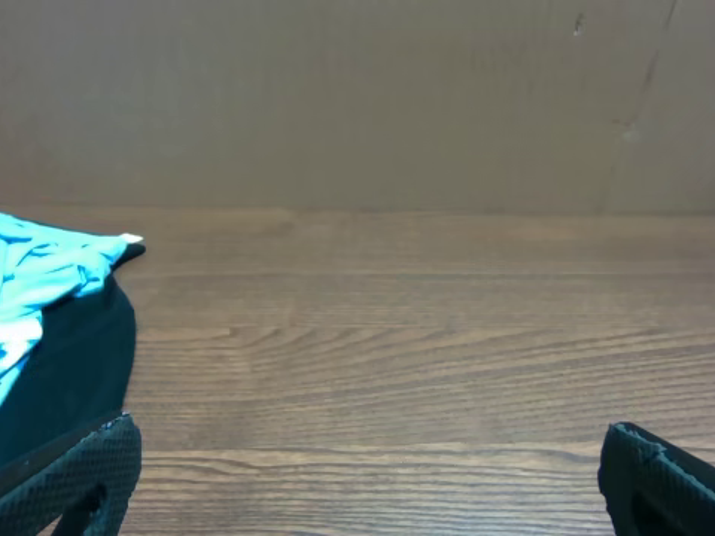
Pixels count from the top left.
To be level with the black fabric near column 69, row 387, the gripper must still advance 7.3 inches.
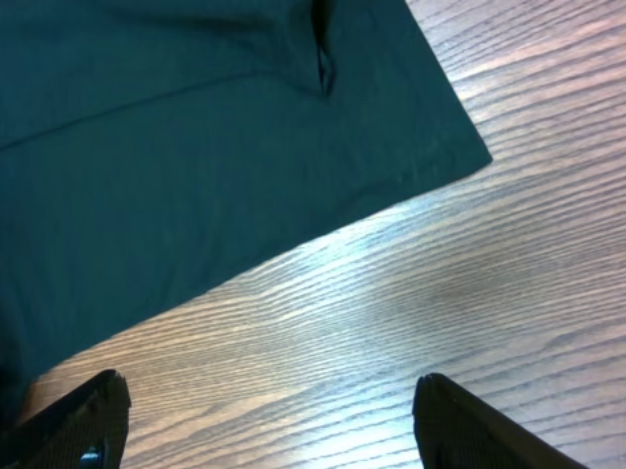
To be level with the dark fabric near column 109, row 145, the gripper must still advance 10.2 inches.
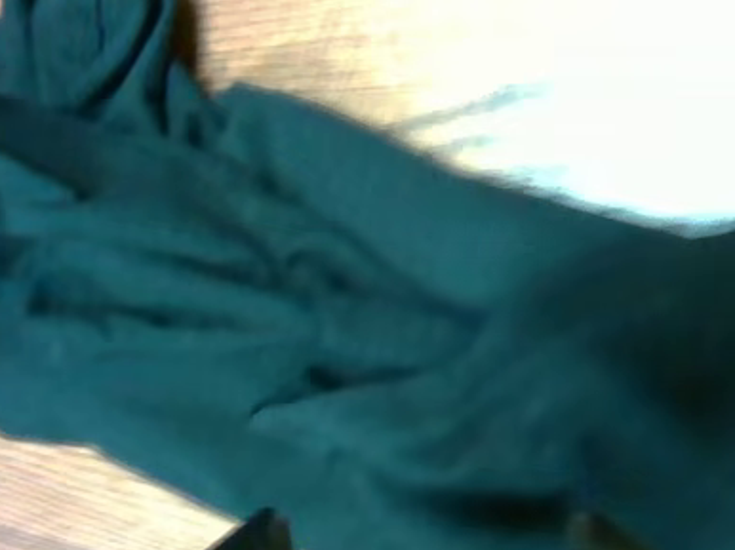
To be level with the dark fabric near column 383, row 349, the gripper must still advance 4.0 inches.
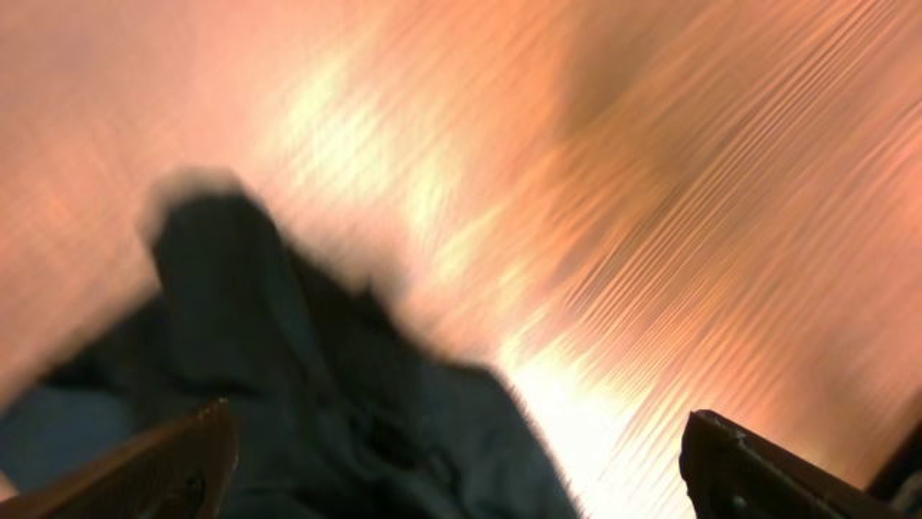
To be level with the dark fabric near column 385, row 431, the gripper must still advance 5.0 inches.
